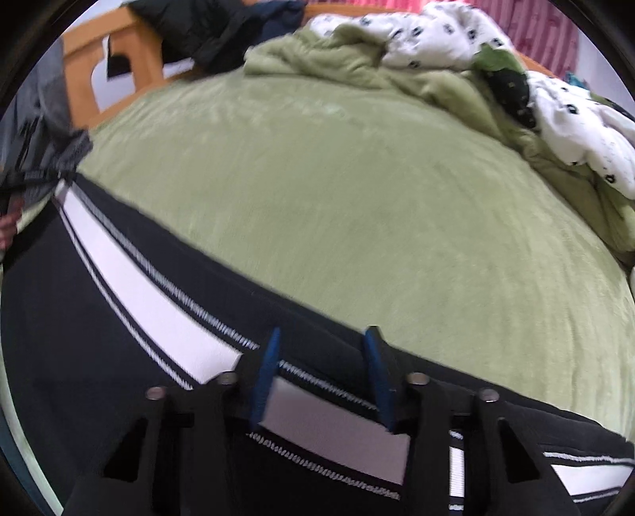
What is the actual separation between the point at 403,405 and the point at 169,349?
0.120m

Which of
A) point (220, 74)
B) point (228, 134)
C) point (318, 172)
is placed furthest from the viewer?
point (220, 74)

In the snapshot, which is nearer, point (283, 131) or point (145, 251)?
point (145, 251)

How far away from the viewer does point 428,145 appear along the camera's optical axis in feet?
0.903

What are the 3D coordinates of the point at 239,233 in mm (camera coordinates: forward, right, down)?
(174, -61, -28)

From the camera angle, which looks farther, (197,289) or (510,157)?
(510,157)

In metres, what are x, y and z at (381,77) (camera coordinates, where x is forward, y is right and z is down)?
(0.397, 0.130, -0.418)

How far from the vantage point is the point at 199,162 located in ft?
0.763

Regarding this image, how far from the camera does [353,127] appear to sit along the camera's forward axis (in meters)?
0.285

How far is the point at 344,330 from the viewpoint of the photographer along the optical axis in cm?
12.1

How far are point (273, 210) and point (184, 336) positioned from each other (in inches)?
4.57

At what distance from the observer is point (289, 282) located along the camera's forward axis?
0.153 m

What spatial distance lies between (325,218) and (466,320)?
0.418ft

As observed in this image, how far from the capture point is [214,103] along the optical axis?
36.9 centimetres

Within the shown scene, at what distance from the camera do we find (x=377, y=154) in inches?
9.71

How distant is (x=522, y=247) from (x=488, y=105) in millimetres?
350

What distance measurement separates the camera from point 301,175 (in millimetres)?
215
